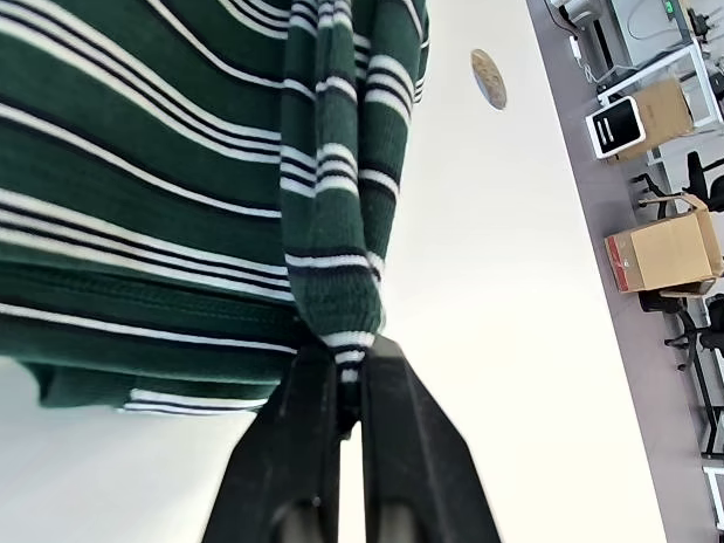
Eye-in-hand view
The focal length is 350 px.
When point x=401, y=296 and the small round grommet near x=490, y=77 are compared by camera distance, the farther is the small round grommet near x=490, y=77.
The estimated depth of the T-shirt near x=167, y=169 from the camera is 11.9cm.
When point x=157, y=149 and point x=8, y=286 are compared by distance to the camera, the closer is point x=8, y=286.
In this photo, of point x=50, y=180 and point x=145, y=33, the more distant one is point x=145, y=33.
